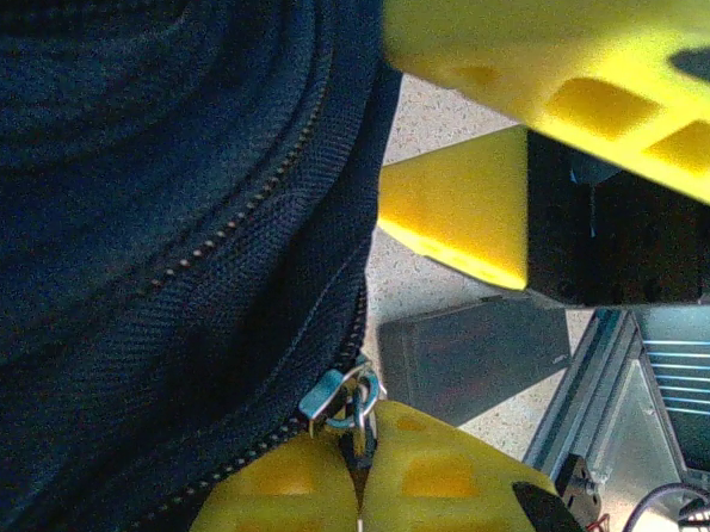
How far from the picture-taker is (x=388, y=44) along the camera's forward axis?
2.36 inches

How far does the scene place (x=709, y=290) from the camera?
0.106 m

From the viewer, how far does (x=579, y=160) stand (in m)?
0.156

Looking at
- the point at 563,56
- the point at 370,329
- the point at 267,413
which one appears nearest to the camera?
the point at 563,56

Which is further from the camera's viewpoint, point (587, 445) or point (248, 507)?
point (587, 445)

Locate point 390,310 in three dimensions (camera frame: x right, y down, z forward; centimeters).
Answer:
(2.2, 2.8, 28.9)

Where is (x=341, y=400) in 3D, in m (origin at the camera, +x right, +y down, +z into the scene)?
(-0.002, 0.021, 0.075)

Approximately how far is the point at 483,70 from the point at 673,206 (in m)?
0.090

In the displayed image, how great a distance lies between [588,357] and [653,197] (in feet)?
1.334

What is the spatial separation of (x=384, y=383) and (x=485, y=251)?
0.144 meters

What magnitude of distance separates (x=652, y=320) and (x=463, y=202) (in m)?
0.515

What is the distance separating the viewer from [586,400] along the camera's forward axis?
46.2 cm

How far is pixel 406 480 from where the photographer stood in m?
0.065

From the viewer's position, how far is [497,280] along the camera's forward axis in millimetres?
159

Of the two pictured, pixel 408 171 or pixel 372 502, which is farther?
pixel 408 171

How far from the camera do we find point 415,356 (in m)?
0.263

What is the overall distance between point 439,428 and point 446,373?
20.8 cm

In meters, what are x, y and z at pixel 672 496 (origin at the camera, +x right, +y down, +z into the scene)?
(0.405, 0.295, 0.592)

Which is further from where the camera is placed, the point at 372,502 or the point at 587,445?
the point at 587,445

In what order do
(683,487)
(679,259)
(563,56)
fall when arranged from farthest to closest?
(683,487), (679,259), (563,56)

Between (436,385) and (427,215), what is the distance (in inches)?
5.79

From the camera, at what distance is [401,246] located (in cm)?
30.0

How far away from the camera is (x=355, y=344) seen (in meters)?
0.077
